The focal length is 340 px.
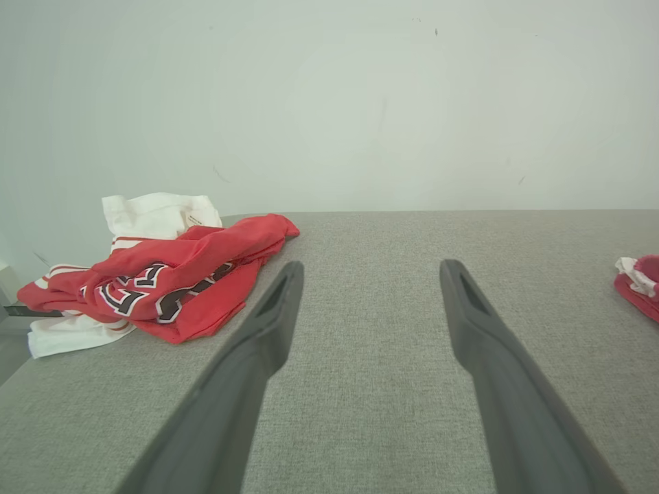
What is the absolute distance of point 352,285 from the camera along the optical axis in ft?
1.052

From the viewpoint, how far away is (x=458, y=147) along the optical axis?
0.603 m

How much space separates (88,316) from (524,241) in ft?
1.481

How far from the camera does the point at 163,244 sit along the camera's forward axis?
11.43 inches

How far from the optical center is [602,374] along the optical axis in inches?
8.21

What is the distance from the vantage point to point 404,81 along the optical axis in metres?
0.569

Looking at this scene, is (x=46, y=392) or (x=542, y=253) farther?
(x=542, y=253)

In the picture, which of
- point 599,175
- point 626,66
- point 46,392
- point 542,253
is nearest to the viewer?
point 46,392

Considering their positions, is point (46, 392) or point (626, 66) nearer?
point (46, 392)

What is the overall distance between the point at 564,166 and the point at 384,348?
57.8cm

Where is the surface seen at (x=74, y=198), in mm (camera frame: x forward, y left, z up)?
(743, 530, 100)

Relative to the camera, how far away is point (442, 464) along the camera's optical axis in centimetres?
18.0

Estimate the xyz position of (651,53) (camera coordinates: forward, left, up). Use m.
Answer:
(0.495, -0.541, 0.331)

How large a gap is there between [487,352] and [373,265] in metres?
0.276

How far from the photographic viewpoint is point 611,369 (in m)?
0.210

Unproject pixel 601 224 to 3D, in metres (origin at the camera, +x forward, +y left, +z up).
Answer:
(0.402, -0.361, 0.032)

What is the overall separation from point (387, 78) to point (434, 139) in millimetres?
133

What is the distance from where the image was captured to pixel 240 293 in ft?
1.032

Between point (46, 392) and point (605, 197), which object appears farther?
point (605, 197)

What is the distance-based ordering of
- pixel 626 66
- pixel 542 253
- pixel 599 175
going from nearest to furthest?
1. pixel 542 253
2. pixel 626 66
3. pixel 599 175

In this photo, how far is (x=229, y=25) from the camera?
0.570 metres

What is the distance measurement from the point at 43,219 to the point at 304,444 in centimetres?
85.2

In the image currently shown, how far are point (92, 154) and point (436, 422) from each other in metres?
0.780
